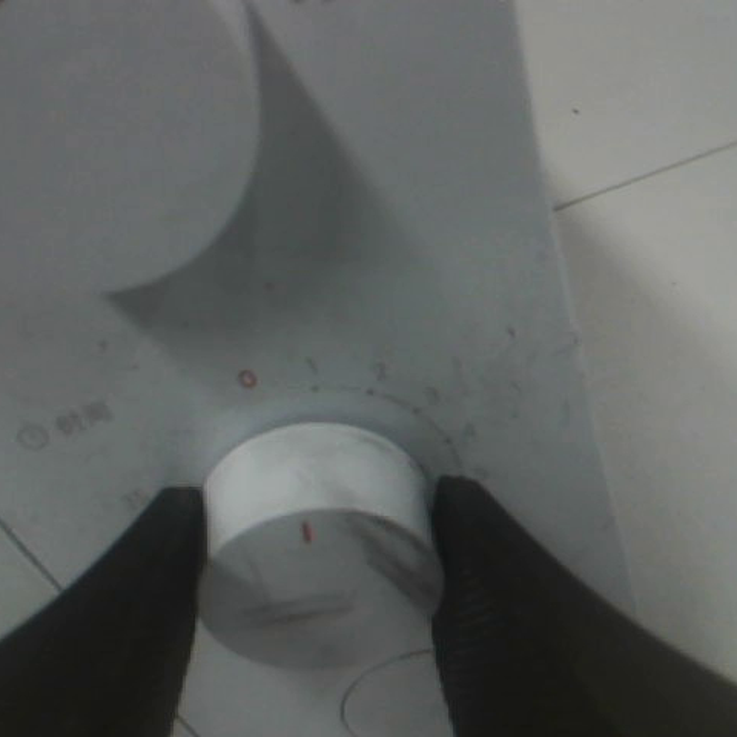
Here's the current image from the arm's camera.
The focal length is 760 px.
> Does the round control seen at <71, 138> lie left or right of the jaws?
My answer: left.
